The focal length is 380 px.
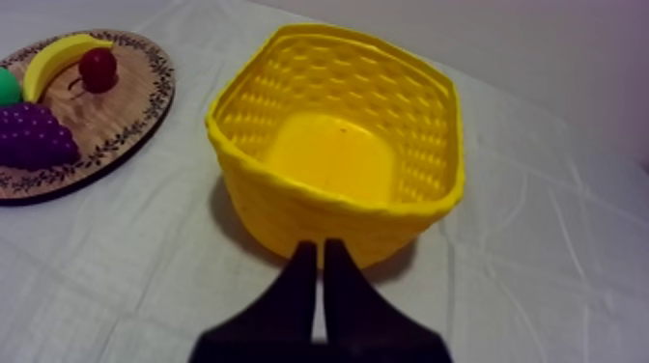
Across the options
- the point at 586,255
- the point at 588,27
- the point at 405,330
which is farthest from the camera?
the point at 588,27

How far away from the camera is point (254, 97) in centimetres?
31.3

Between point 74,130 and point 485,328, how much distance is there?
17.43 inches

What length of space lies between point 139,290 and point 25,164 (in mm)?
171

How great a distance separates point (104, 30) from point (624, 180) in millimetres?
905

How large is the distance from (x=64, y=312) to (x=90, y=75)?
26.4 cm

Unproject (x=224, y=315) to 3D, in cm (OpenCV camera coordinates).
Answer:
(-8.0, 9.6, 25.3)

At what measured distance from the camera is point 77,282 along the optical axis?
0.231 metres

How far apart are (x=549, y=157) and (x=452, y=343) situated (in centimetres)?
36.6

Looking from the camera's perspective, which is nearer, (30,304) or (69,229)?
(30,304)

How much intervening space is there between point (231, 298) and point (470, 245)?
0.233 meters

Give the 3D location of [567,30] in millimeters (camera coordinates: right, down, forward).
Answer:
(397, -262, 516)

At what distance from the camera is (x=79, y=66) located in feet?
1.123

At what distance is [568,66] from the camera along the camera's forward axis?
0.555 meters

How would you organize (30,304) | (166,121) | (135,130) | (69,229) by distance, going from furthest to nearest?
(166,121) > (135,130) > (69,229) > (30,304)

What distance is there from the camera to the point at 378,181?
37.7cm

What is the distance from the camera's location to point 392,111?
1.313ft

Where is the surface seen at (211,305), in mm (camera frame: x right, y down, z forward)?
(-90, 90, 255)

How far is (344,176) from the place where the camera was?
1.214 ft

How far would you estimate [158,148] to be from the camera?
1.107 ft

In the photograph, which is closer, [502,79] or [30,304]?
[30,304]

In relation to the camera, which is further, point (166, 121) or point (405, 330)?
point (166, 121)

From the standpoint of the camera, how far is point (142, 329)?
0.226 metres
